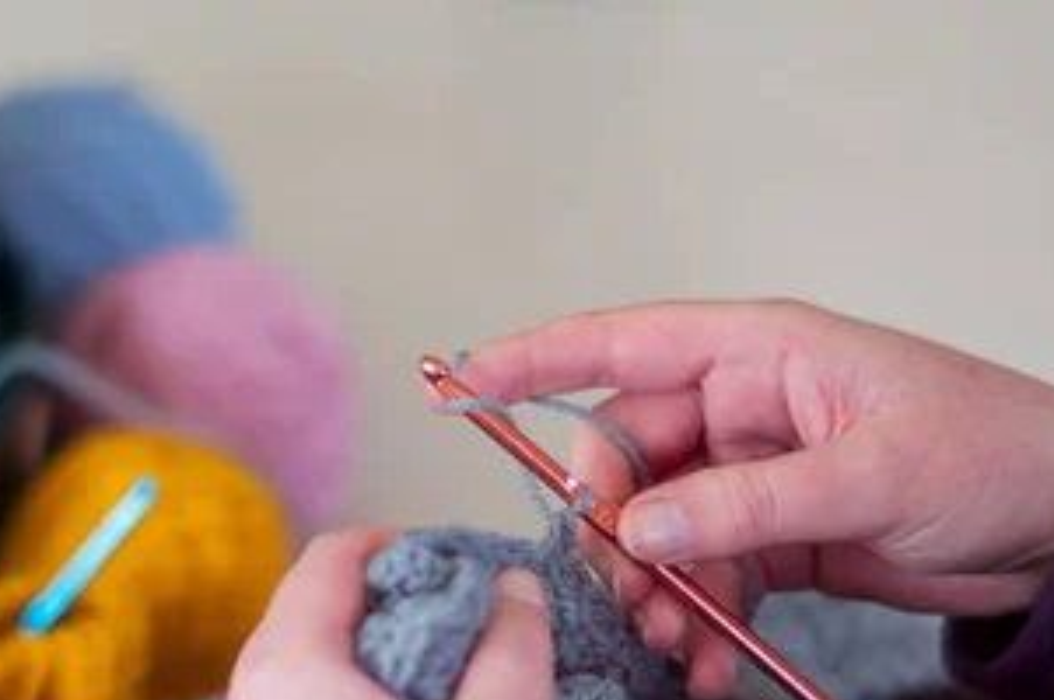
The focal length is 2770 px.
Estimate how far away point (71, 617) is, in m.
0.717
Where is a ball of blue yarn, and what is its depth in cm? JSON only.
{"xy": [89, 183], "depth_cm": 85.6}
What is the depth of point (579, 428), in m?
0.626
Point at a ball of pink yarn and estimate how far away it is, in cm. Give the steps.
Location: (229, 365)
Edge pixels: (110, 274), (351, 456)
Size in the image = √((351 - 110)² + (456 - 274)²) = 302 px
Real size ≈ 9.1 cm
Distance = focal length × real size / size in the image = 2770 × 9.1 / 302 = 83.5 cm
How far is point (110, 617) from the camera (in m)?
0.715
